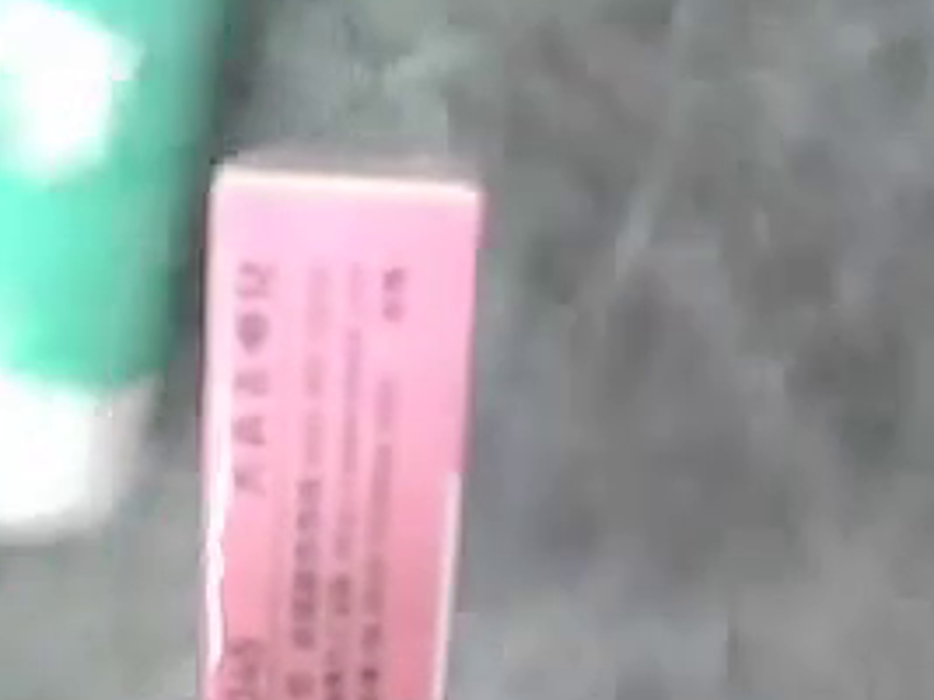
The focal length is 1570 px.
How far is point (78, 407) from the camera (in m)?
0.134
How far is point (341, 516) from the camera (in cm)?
10.4
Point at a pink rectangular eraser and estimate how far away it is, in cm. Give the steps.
Position in the image: (330, 512)
Edge pixels: (204, 601), (448, 616)
Span in pixels = sqrt((448 - 204)**2 + (616 - 601)**2) = 244 px
True span ~ 1.7 cm
Distance = focal length * true span / span in pixels = 1570 * 1.7 / 244 = 10.9 cm
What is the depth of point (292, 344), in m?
0.100
